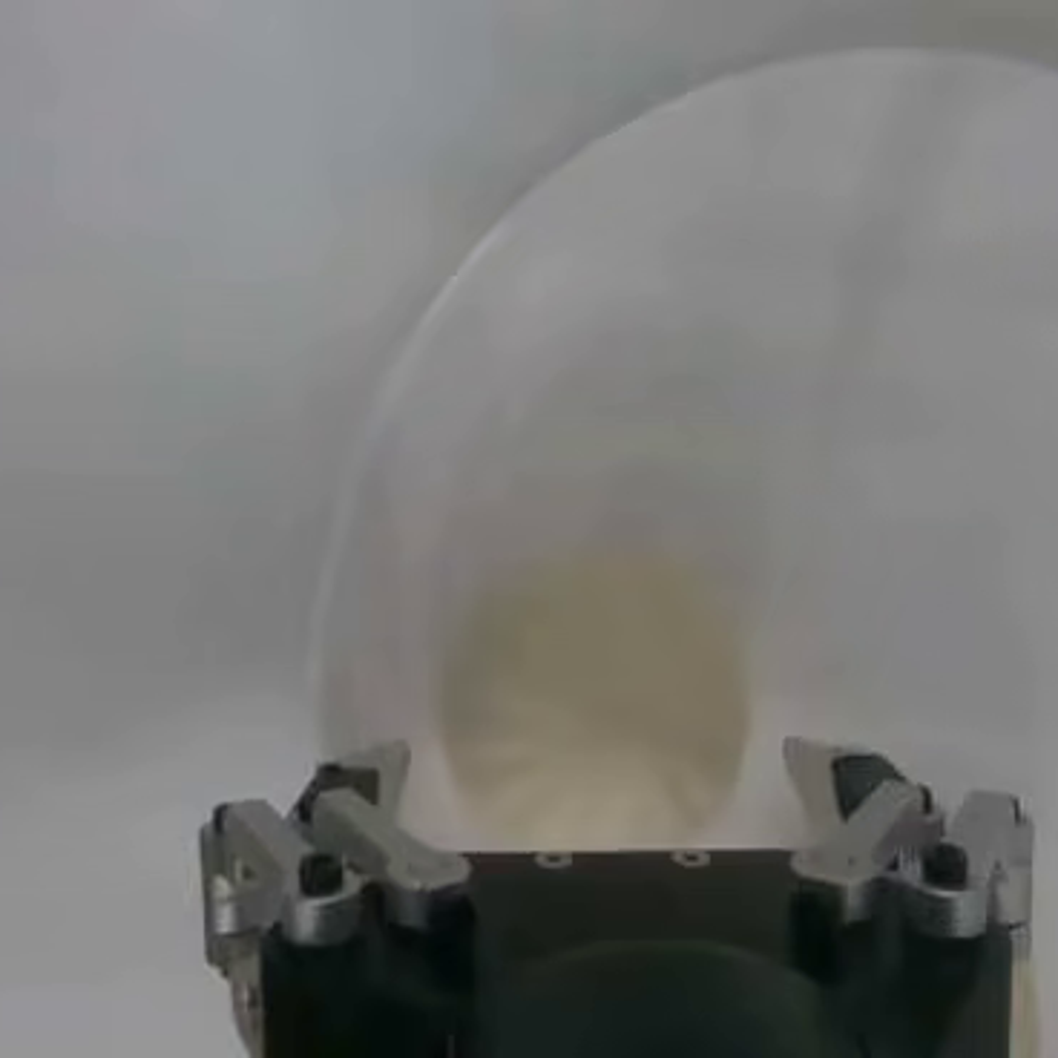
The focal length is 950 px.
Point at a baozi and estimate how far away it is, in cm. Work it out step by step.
Position in the image: (593, 691)
Endpoints: (441, 697), (748, 697)
Span in the image = 748 - 441 = 307 px
Real span ~ 8.2 cm
Depth = focal length * real span / span in the image = 950 * 8.2 / 307 = 25.4 cm
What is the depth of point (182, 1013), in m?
0.239
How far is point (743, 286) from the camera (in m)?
0.246
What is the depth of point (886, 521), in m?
0.258
